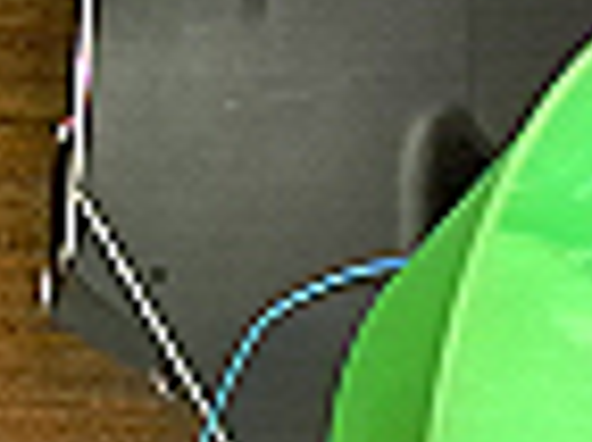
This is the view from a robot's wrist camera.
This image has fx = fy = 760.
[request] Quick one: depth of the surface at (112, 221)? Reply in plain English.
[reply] In this image, the depth of the surface at (112, 221) is roughly 399 millimetres.
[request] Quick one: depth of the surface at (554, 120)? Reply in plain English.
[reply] In this image, the depth of the surface at (554, 120) is roughly 163 millimetres.
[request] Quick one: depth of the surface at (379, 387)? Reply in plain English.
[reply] In this image, the depth of the surface at (379, 387) is roughly 157 millimetres.
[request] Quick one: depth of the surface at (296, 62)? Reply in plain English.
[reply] In this image, the depth of the surface at (296, 62) is roughly 435 millimetres.
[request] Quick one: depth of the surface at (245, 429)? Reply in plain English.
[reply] In this image, the depth of the surface at (245, 429) is roughly 402 millimetres.
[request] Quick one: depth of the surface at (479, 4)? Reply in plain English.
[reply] In this image, the depth of the surface at (479, 4) is roughly 509 millimetres.
